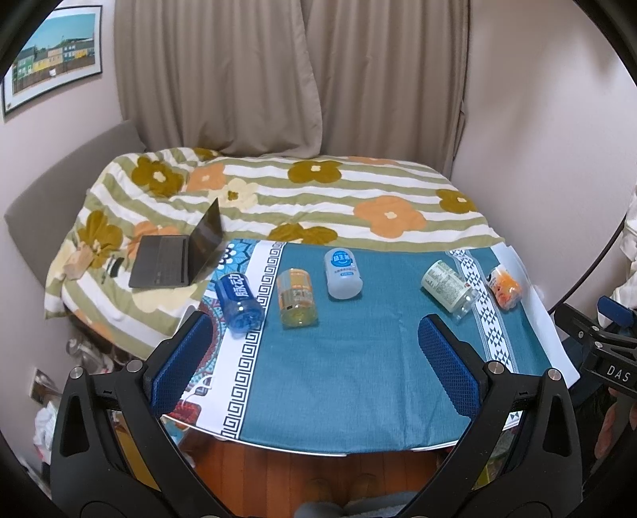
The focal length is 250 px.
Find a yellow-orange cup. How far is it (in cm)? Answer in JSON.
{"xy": [297, 304], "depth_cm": 35.7}
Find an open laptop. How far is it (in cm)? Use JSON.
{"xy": [179, 251], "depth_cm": 79.4}
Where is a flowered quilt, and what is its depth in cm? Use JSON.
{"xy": [319, 199], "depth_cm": 101.6}
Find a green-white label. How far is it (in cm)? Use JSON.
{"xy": [448, 291], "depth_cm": 38.1}
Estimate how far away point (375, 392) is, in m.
0.301
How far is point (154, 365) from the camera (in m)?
0.065
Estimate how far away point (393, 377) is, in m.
0.318
